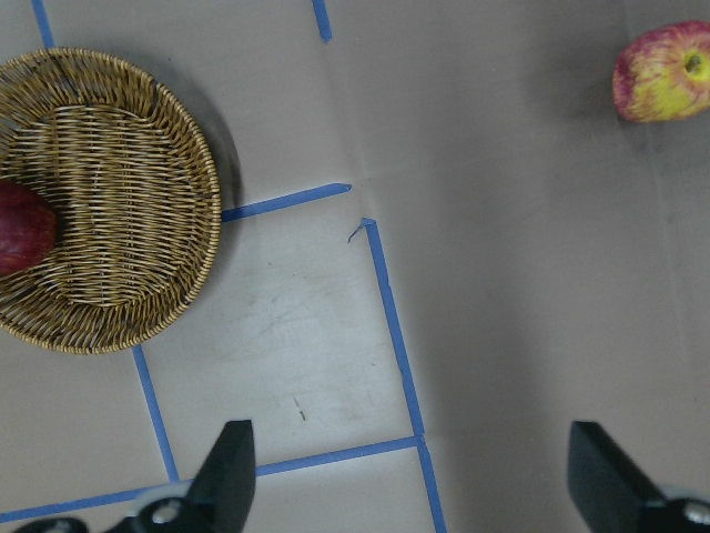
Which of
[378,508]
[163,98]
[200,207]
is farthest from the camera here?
[378,508]

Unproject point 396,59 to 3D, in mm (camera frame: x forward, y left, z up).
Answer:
(420, -26, 168)

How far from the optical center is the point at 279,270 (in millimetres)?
452

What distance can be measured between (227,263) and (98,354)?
0.151m

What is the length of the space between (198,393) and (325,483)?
14.3 cm

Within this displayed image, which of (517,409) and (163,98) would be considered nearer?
(163,98)

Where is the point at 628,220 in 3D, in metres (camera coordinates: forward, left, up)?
(0.426, -0.217, 0.038)

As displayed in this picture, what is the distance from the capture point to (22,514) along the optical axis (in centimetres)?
50.1

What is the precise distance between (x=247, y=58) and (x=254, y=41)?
1.4cm

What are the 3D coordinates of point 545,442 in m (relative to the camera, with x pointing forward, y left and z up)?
(0.457, -0.159, -0.156)

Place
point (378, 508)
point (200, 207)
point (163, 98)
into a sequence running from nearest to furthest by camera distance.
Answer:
point (163, 98) → point (200, 207) → point (378, 508)

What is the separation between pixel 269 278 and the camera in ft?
1.488

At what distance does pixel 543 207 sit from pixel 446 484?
26.0cm

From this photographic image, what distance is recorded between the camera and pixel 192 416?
1.562ft

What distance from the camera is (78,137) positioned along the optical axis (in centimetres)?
43.8

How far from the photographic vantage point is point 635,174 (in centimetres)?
42.1

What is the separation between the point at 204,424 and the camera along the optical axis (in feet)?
1.562

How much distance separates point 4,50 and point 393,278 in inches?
15.27

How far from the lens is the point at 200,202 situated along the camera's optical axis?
431 mm

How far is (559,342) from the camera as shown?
44.4 cm

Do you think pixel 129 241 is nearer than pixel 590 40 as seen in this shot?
No

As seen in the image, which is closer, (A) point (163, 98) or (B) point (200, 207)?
(A) point (163, 98)

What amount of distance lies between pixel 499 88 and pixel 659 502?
0.373 m
